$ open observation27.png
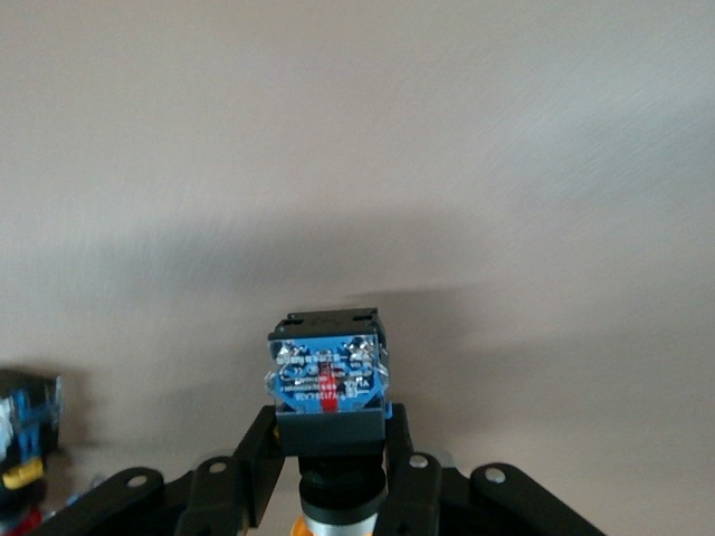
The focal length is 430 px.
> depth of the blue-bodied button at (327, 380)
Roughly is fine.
It's 13 cm away.
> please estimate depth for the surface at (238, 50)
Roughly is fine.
17 cm.
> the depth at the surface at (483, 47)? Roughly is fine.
Estimated at 16 cm.
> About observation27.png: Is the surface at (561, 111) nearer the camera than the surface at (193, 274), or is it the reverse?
The nearer one is the surface at (561, 111).
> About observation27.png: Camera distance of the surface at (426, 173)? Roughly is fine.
Estimated at 17 cm.
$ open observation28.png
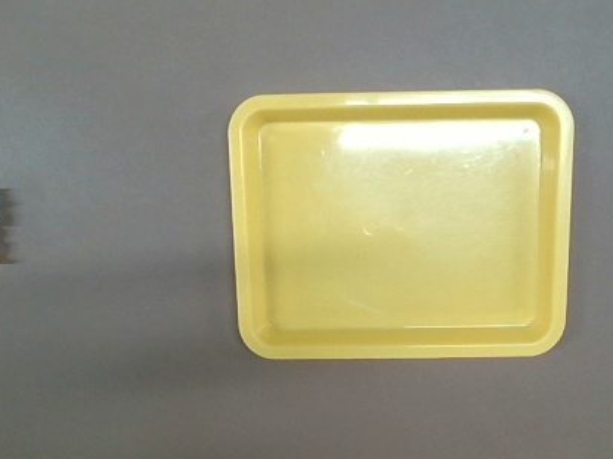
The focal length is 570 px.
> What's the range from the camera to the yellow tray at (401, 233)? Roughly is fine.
Around 59 cm.
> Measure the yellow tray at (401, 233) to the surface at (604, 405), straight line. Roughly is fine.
Around 29 cm.
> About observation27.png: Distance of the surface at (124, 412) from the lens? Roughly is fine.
It's 20 cm away.
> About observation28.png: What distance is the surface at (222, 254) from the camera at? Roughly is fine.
61 cm.
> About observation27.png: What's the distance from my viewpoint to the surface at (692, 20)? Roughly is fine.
Approximately 15 cm.
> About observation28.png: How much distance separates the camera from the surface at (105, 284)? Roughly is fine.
Roughly 63 cm from the viewpoint.
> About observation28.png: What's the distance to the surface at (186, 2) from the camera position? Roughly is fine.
Its depth is about 59 cm.
